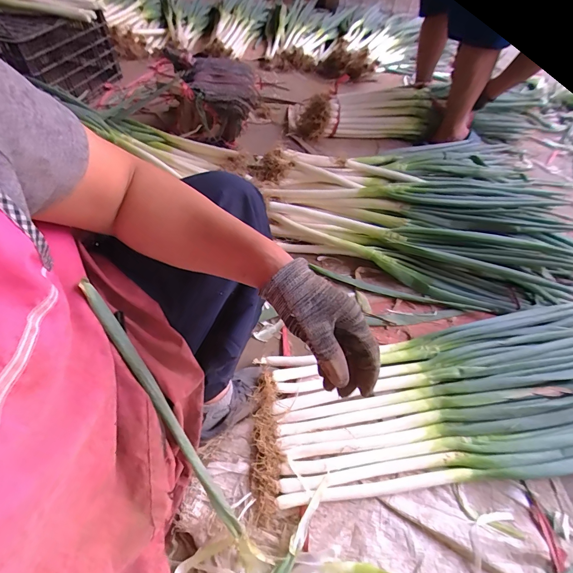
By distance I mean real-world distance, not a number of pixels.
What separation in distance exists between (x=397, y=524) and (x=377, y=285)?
0.525 metres

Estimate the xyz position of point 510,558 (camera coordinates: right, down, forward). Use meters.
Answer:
(0.361, 0.440, 0.545)

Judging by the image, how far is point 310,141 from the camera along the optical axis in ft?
4.231

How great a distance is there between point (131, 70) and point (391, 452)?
1.804m

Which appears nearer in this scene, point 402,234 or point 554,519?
point 554,519

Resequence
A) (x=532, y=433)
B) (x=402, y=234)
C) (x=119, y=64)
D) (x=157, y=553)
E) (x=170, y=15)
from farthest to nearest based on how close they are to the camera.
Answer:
1. (x=170, y=15)
2. (x=119, y=64)
3. (x=402, y=234)
4. (x=532, y=433)
5. (x=157, y=553)

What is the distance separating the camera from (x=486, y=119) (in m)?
1.233

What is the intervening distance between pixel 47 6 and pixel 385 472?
5.747 feet

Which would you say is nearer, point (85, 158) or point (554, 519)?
point (85, 158)

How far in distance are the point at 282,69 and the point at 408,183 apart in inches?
45.25

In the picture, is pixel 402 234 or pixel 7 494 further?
pixel 402 234

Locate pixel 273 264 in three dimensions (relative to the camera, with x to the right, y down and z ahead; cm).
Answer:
(-1.2, -1.9, 30.5)

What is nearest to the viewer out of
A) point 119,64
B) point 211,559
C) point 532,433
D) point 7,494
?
point 7,494

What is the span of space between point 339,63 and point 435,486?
1863mm

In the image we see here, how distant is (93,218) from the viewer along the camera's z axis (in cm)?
33.0

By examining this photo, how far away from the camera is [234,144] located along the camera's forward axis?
3.977 ft

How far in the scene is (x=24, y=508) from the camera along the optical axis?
0.656 feet

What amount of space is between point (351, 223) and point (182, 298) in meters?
0.634

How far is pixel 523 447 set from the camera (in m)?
0.628

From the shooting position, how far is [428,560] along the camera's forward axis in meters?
0.544

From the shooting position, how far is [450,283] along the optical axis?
2.821 feet

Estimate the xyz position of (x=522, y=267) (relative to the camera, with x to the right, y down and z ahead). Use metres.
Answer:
(0.589, -0.048, 0.842)

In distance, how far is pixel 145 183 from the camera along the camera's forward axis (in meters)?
0.342
